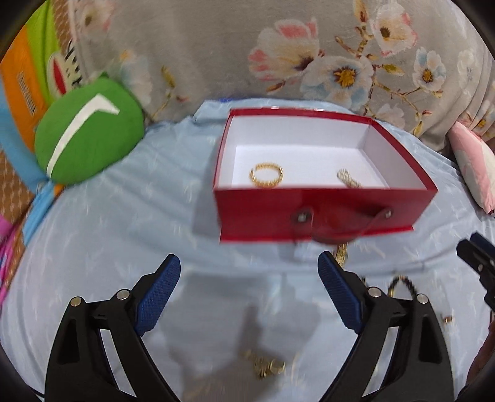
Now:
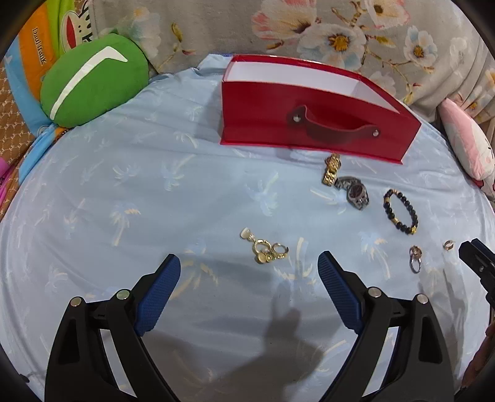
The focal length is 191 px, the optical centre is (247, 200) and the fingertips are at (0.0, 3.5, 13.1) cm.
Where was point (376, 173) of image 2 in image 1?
[384, 257]
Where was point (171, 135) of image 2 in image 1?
[168, 225]
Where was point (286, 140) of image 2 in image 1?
[290, 233]
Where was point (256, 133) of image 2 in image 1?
[258, 231]
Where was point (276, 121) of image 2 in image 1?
[279, 218]
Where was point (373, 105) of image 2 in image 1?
[389, 190]
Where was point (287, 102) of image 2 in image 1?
[292, 202]
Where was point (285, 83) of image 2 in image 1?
[290, 188]
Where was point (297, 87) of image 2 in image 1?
[303, 189]
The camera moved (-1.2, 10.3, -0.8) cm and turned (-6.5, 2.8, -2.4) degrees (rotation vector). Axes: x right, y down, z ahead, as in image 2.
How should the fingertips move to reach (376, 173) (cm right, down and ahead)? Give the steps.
Same point in image 1: (384, 257)
Lens distortion: too large to triangulate
Estimated depth ≈ 23.7 cm
Right of the camera ≈ 19.3 cm
Down from the camera ≈ -4.1 cm
Offset = (right, down, depth) - fingertips = (19.3, -4.1, 23.7) - (0.0, 3.5, 13.1) = (19.3, -7.6, 10.6) cm
Is that point where the fingertips would close? no
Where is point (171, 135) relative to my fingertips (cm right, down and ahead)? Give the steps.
Same point in image 1: (168, 225)
Lens distortion: too large to triangulate
Estimated depth ≈ 26.6 cm
Right of the camera ≈ -11.8 cm
Down from the camera ≈ -10.1 cm
Offset = (right, down, depth) - fingertips = (-11.8, -10.1, 26.6) - (0.0, 3.5, 13.1) = (-11.8, -13.6, 13.5) cm
Is that point where the fingertips would close? no
